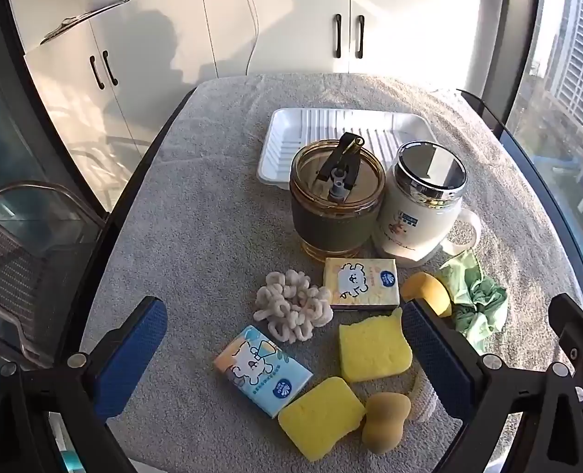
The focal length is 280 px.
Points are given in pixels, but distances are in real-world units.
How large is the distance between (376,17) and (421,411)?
2.684ft

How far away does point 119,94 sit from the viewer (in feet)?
2.419

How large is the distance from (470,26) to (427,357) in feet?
2.950

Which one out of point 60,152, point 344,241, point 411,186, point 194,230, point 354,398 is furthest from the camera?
point 60,152

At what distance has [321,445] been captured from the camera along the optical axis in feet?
0.608

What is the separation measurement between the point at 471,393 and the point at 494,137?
0.613 m

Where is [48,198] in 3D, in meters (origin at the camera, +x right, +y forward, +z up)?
(-1.262, 1.074, 0.179)

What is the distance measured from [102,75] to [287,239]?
0.869 meters

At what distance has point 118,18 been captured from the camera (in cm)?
52.1

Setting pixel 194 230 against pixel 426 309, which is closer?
pixel 426 309

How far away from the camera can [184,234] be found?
35.1cm

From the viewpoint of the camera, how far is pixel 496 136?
492 millimetres

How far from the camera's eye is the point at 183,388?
23.7 cm

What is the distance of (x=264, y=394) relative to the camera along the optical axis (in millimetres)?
214

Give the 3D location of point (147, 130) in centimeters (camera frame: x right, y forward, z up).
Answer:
(-51.0, 86.7, 37.2)

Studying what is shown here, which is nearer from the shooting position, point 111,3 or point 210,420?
point 210,420

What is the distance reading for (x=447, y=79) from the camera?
677mm

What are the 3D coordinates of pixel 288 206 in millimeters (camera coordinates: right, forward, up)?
(-4, 371, 39)

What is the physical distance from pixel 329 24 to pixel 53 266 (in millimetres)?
1118

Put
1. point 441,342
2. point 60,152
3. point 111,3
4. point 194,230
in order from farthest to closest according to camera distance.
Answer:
point 60,152 → point 111,3 → point 194,230 → point 441,342

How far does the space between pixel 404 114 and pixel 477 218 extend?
28.6 cm

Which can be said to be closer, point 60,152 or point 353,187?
point 353,187

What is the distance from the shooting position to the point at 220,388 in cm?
23.9
